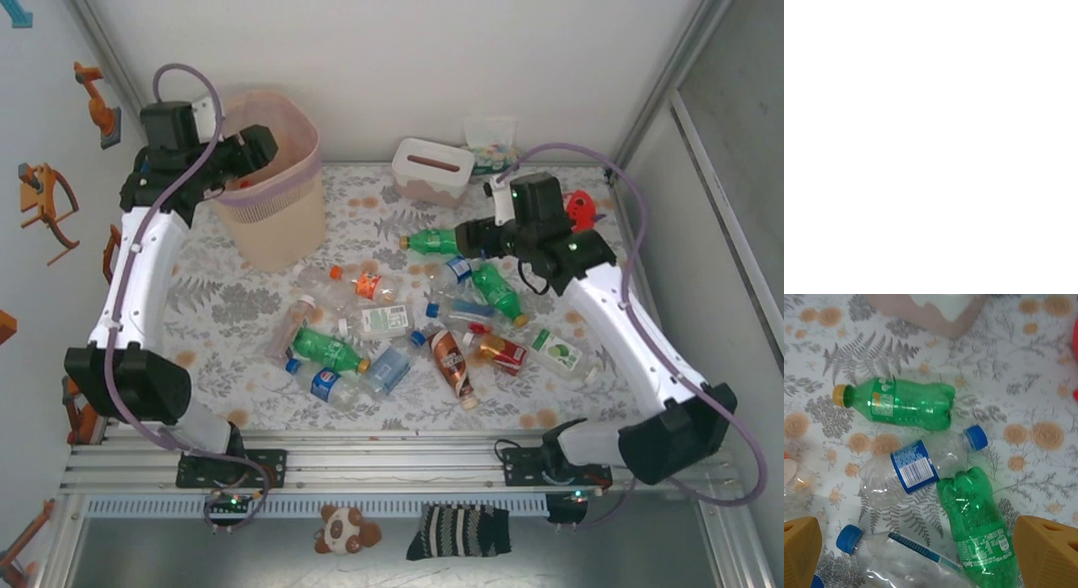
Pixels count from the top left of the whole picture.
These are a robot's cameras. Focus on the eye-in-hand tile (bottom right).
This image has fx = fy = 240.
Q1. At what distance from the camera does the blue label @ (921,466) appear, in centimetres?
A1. 26.9

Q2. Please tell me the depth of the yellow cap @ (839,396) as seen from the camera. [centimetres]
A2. 31.1

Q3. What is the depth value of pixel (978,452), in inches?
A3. 12.8

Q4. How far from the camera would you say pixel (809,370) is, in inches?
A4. 14.7

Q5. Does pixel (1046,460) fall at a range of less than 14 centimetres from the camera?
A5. Nope

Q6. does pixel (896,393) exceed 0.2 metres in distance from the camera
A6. Yep

